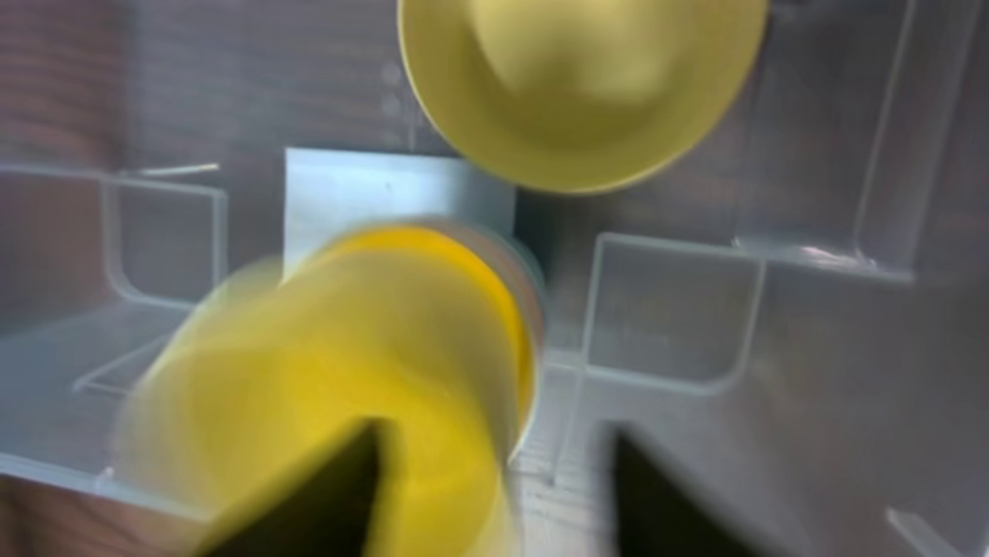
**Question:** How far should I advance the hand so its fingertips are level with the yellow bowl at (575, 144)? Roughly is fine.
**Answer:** About 14 cm.

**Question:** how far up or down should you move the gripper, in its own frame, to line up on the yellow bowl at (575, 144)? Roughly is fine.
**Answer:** 3 cm up.

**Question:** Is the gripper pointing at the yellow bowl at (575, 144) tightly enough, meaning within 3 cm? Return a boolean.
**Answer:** false

